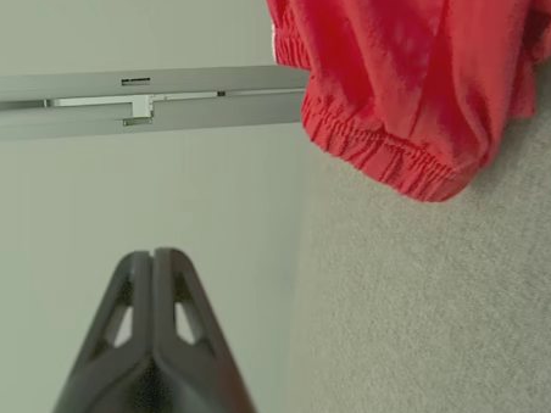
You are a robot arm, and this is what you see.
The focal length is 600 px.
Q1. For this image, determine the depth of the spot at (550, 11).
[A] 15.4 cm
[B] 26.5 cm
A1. A

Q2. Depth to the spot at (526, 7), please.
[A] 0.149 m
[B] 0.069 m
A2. A

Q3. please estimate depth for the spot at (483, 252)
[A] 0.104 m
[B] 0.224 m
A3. B

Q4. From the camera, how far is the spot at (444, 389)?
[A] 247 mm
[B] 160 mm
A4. A

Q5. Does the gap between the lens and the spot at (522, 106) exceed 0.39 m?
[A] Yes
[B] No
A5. B

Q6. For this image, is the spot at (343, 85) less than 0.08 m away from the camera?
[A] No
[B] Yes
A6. A

